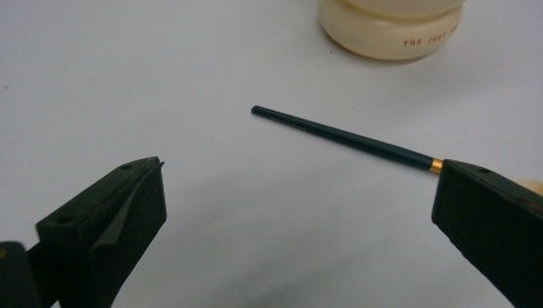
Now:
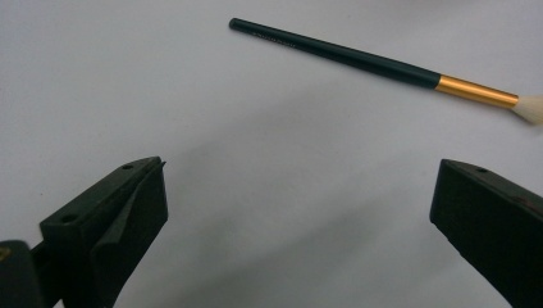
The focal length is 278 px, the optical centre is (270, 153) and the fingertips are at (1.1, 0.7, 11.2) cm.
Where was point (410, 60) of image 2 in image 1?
[406, 146]
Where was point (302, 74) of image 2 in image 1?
[313, 153]
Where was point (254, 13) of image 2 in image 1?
[272, 102]
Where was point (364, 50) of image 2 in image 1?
[368, 136]
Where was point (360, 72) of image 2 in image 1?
[364, 154]
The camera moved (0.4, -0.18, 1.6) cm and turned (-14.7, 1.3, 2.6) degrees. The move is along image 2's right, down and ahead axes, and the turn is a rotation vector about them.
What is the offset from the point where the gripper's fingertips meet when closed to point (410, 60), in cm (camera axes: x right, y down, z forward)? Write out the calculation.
In image 1: (406, 146)
Lens distortion: small
Corrected for the turn = (406, 146) rotated by (14.7, -1.3, -2.6) degrees = (402, 67)
Disparity in x = 402 − 410 = -8 px, too small to triangulate
Depth ≈ 13.9 cm
Right of the camera = (x − centre x) × depth ÷ focal length = (410 − 270) × 13.9 ÷ 278 = 7.0 cm
Down from the camera = (y − centre y) × depth ÷ focal length = (60 − 153) × 13.9 ÷ 278 = -4.7 cm
Offset = (right, down, depth) − fingertips = (7.0, -4.7, 13.9) − (1.1, 0.7, 11.2) = (5.9, -5.4, 2.7) cm
Would the fingertips close on that exact spot? no
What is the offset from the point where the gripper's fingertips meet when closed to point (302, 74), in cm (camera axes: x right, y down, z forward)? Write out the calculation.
In image 1: (313, 153)
Lens distortion: small
Corrected for the turn = (313, 153) rotated by (14.7, -1.3, -2.6) degrees = (306, 78)
Disparity in x = 306 − 302 = 4 px, too small to triangulate
Depth ≈ 13.7 cm
Right of the camera = (x − centre x) × depth ÷ focal length = (302 − 270) × 13.7 ÷ 278 = 1.6 cm
Down from the camera = (y − centre y) × depth ÷ focal length = (74 − 153) × 13.7 ÷ 278 = -3.9 cm
Offset = (right, down, depth) − fingertips = (1.6, -3.9, 13.7) − (1.1, 0.7, 11.2) = (0.5, -4.6, 2.5) cm
Would the fingertips close on that exact spot? no
